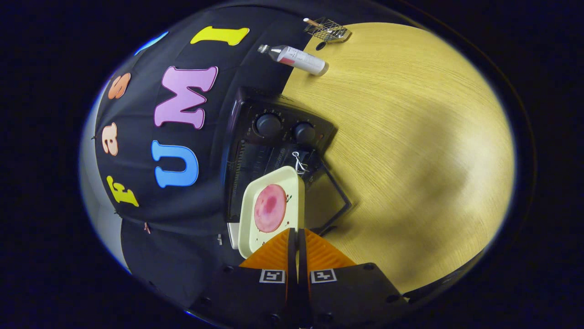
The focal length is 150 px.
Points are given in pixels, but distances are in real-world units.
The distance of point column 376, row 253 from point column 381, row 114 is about 10.3 inches.
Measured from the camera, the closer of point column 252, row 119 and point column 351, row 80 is point column 252, row 119.
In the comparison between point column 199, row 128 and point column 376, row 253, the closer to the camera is point column 376, row 253.
